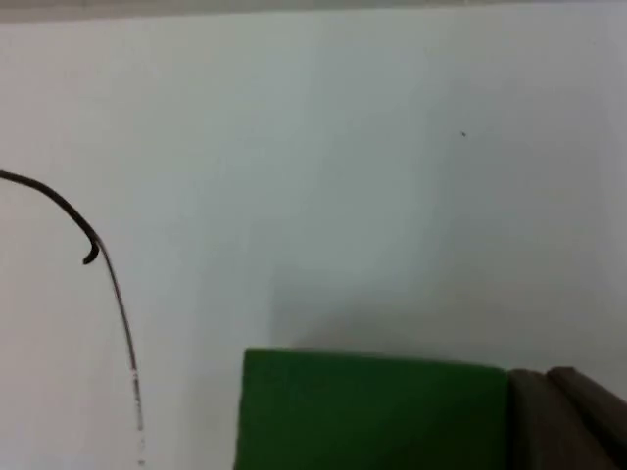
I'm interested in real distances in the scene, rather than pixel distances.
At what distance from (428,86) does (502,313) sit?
6.9cm

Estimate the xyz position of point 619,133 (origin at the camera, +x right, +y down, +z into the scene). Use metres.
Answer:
(0.085, -0.033, 0.167)

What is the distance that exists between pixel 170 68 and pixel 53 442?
11.6 cm

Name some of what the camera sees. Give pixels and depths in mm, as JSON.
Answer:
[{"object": "green cube", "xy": [372, 411], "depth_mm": 111}]

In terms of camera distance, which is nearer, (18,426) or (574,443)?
(574,443)

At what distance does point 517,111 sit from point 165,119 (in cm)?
10.4

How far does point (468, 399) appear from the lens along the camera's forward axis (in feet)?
0.362

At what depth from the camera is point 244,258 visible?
0.173 m

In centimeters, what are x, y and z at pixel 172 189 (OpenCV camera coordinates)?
(-4.2, -1.9, 18.0)

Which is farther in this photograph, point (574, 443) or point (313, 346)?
point (313, 346)

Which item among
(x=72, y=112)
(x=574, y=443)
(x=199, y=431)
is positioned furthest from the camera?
(x=72, y=112)

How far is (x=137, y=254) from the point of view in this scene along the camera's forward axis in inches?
6.98

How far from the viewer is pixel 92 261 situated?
179 millimetres

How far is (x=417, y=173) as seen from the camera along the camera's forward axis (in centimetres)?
17.1

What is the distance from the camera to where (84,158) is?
0.185 m

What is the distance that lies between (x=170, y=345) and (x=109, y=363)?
0.061ft

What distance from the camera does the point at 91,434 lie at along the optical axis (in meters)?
0.169

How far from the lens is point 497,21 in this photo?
0.177 metres
